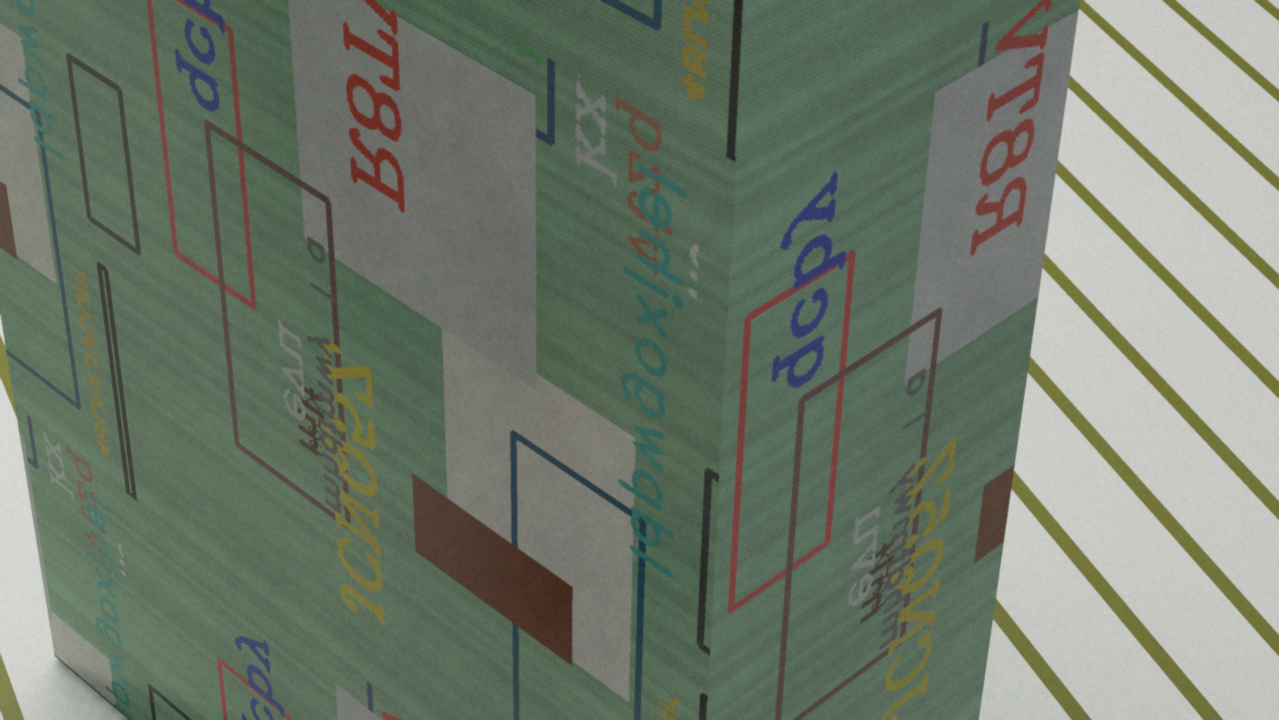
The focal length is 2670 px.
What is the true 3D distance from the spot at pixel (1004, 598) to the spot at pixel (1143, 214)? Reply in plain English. About 131mm apart.
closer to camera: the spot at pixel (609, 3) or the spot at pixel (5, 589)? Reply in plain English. The spot at pixel (609, 3) is nearer the lens.
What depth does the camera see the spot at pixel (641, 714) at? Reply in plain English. The depth is 336mm.
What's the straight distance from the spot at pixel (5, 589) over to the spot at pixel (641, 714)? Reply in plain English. Just about 188mm.
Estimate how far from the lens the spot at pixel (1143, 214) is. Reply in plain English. The spot at pixel (1143, 214) sits about 586mm away.
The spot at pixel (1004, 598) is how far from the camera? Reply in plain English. That's 488mm.
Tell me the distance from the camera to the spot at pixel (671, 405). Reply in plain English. It's 303mm away.
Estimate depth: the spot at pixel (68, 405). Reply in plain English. Maybe 420mm.
